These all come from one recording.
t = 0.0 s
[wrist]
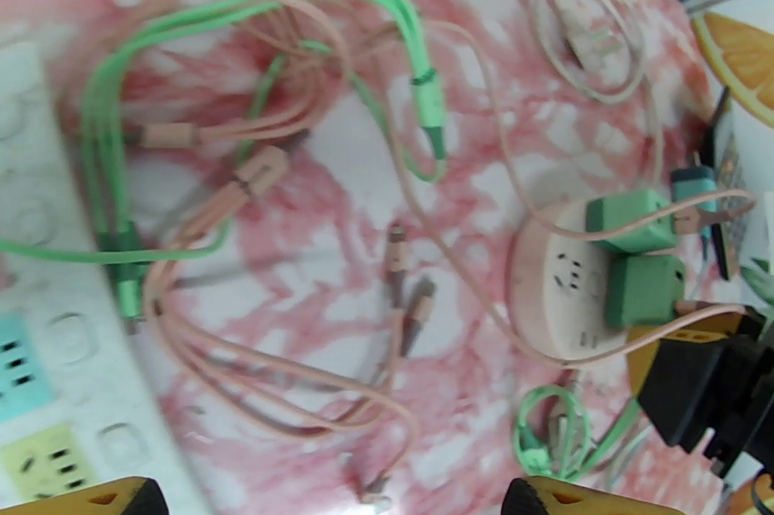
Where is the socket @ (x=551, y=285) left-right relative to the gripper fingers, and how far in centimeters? Something like 12.5 cm to the right.
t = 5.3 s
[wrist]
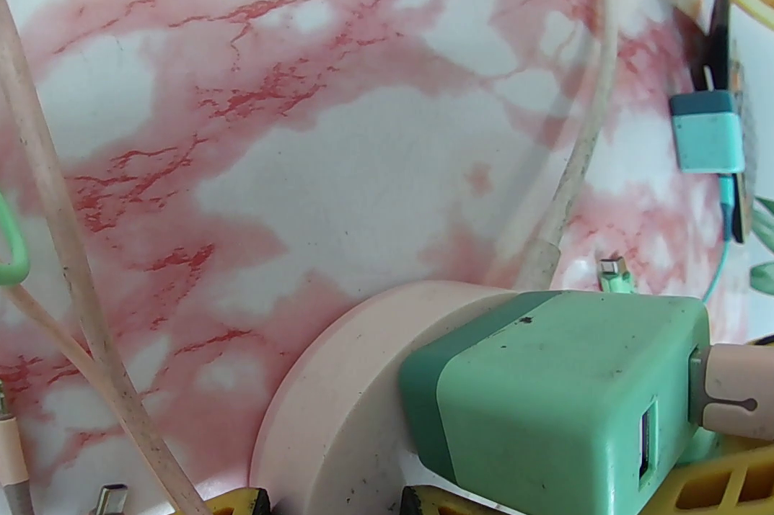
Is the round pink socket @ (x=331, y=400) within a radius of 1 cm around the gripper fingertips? Nope
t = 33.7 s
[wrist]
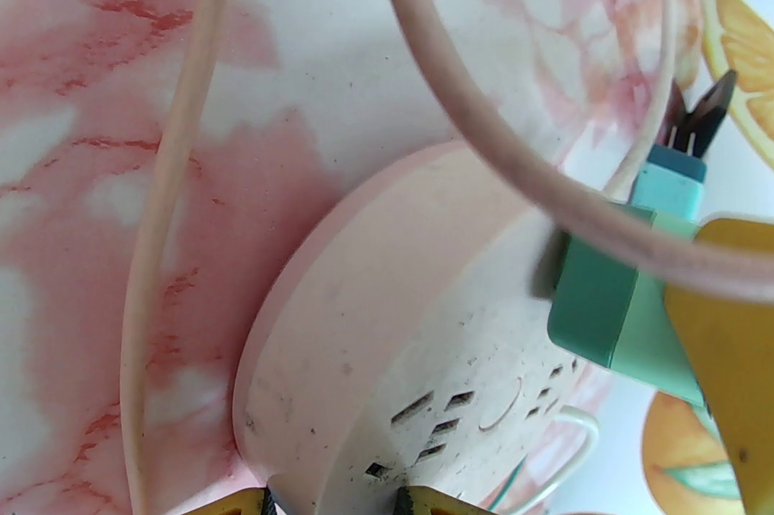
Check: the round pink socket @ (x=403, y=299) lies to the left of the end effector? Nope
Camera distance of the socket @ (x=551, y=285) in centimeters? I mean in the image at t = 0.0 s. It's roughly 23.5 cm from the lens.
